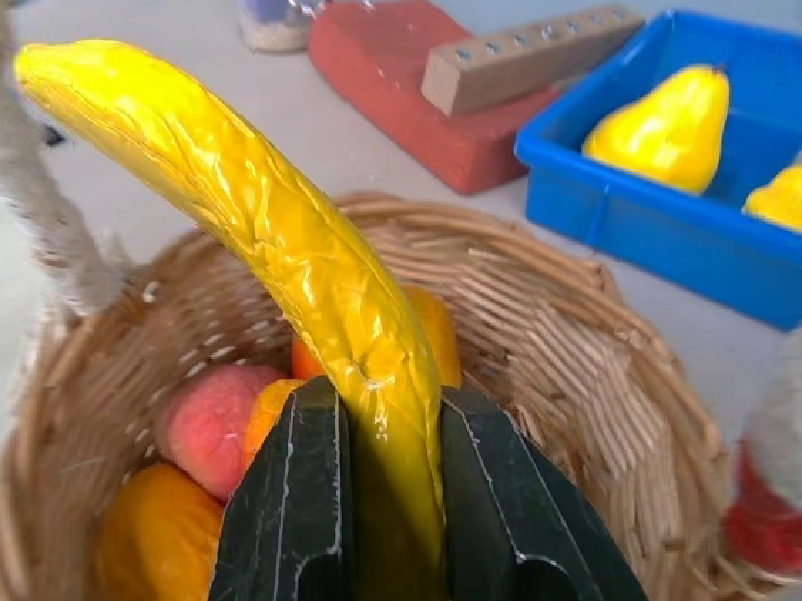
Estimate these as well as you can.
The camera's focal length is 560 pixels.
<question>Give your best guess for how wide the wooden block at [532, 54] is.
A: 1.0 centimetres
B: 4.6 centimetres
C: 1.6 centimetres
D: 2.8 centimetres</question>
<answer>B</answer>
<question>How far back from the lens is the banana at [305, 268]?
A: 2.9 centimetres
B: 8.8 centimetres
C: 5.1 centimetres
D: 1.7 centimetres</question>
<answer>B</answer>
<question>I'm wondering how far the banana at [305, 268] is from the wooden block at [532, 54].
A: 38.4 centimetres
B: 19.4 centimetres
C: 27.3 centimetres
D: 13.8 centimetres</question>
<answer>A</answer>
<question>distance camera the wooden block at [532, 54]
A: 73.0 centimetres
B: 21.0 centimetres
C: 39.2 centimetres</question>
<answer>C</answer>
